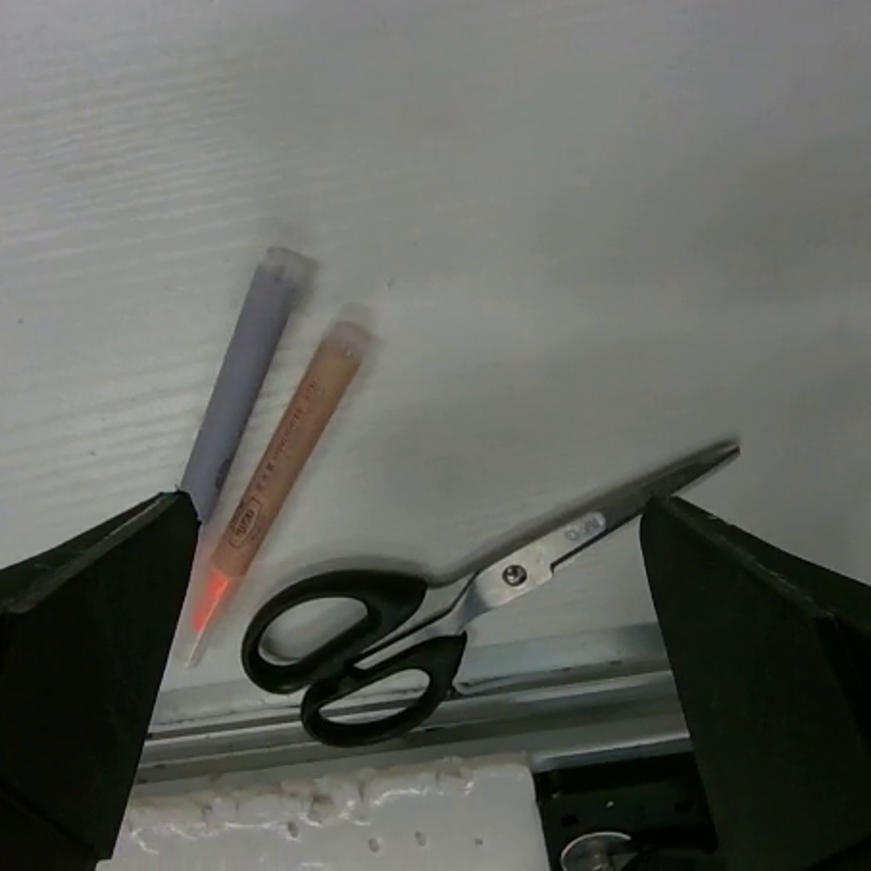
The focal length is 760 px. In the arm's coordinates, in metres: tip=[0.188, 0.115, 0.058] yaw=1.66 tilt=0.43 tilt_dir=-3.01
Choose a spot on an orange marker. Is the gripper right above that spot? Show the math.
Orange marker: at (341, 350)
Spot straight below the gripper: (421, 397)
Gap right in the image ≈ -0.021 m
Gap up in the image ≈ 0.015 m
Image right, in the arm's axes = (cos(yaw), sin(yaw)) = (cos(1.66), sin(1.66)) = (-0.089, 0.996)
Image up, in the arm's axes = (-sin(yaw), cos(yaw)) = (-0.996, -0.089)
Move = gap right * image right + gap up * image up = -0.021 * (-0.089, 0.996) + 0.015 * (-0.996, -0.089) = (-0.013, -0.022) m
Target = tip + move = (0.188, 0.115) + (-0.013, -0.022) = (0.175, 0.093) m
Distance to move = sqrt((-0.013)^2 + (-0.022)^2) = 0.026 m
Lined up (within 0.02 m)? 0.026 >= 0.02, so no
